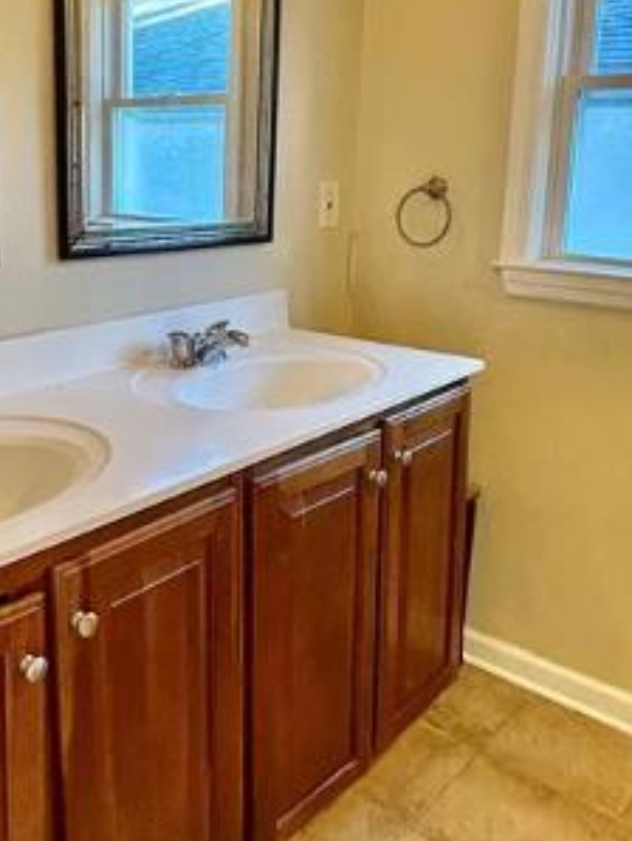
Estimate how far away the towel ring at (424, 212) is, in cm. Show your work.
Endpoints: (430, 174), (430, 250)
Real size ≈ 20.1 cm
Apparent size = 250 - 174 = 76 px
Focal length ≈ 830 px
Distance = focal length × real size / apparent size = 830 × 20.1 / 76 = 219.5 cm
